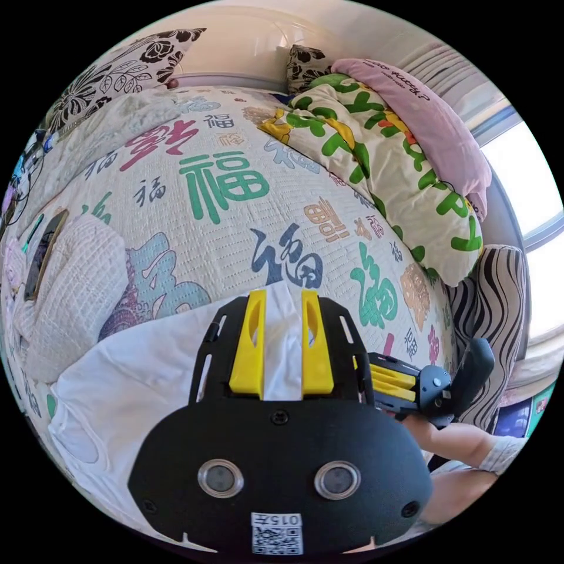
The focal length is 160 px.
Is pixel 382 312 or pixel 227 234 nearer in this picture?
pixel 227 234

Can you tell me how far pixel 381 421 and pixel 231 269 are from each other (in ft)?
0.658

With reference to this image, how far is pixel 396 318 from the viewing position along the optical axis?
0.299 metres

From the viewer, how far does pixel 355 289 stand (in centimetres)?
26.5

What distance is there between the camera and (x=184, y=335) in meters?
0.160

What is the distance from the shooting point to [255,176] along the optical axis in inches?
9.77

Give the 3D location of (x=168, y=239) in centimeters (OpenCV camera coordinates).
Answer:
(-15.1, -6.2, 17.6)

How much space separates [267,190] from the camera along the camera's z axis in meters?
0.250

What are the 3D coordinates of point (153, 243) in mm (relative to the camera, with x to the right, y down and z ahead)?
(-170, -56, 168)

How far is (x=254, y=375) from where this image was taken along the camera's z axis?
64 millimetres

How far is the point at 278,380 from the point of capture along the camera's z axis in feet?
0.603

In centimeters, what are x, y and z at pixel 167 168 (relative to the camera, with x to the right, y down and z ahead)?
(-20.1, -20.2, 19.1)

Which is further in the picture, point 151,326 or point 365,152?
point 365,152

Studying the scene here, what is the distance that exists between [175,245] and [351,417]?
233mm

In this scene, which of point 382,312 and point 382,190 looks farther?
point 382,190

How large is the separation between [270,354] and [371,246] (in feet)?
0.974

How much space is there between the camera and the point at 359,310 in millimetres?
257

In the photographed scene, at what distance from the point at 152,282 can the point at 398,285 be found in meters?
0.460

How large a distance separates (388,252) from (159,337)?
0.467 metres

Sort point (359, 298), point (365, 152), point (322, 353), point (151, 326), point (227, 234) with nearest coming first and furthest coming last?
point (322, 353), point (151, 326), point (227, 234), point (359, 298), point (365, 152)

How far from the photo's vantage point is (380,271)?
31.2 centimetres

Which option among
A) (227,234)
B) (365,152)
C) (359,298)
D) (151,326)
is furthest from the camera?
(365,152)

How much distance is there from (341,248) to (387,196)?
28.3cm
